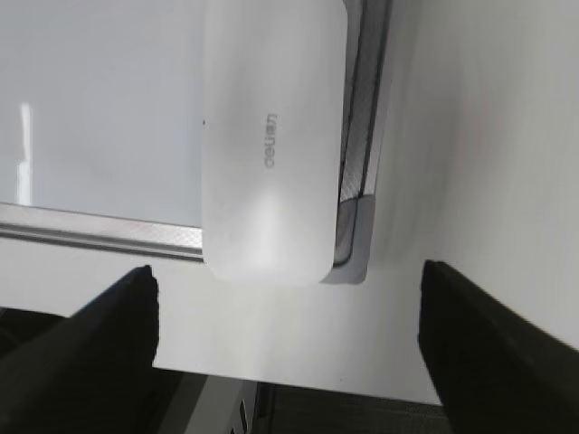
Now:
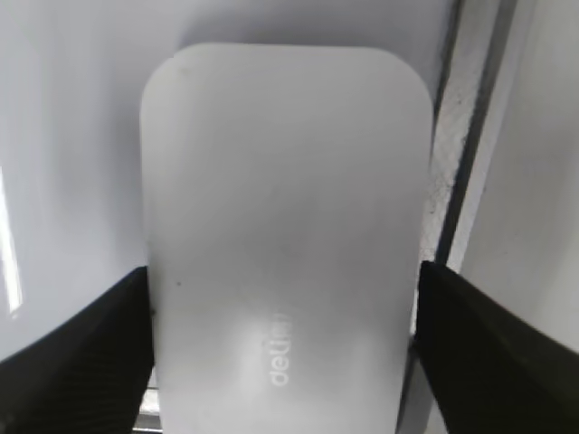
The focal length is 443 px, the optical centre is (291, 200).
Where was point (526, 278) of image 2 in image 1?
[436, 170]
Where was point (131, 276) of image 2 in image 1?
on the gripper
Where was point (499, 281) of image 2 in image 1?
[419, 172]
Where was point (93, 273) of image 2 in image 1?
[159, 160]
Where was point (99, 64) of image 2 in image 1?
[179, 26]
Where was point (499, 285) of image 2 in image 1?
[419, 175]
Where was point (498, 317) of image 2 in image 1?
on the gripper
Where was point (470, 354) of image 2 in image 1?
on the gripper
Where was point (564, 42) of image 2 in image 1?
[440, 16]
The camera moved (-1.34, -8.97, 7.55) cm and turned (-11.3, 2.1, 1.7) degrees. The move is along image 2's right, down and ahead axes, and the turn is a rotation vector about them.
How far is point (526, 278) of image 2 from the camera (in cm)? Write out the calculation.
Match in image 1: (436, 170)
Lens distortion: small
Without the rotation = (436, 170) rotated by (11.3, -2.1, -1.7) degrees = (421, 77)
Disparity in y = 77 − 278 = -201 px
Pixels from centre = 77 − 200 = -123 px
Depth = (focal length × move down − pixels from centre × move ahead) / disparity = (443 × (-8.97) − (-123) × 7.55) / (-201) = (-3973.71 − (-928.65)) / (-201) = -3045.06 / (-201) = 15.1 cm
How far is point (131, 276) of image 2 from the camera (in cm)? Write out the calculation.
Match in image 1: it moves with the camera, so can't triangulate
Depth by eye ≈ 10.9 cm
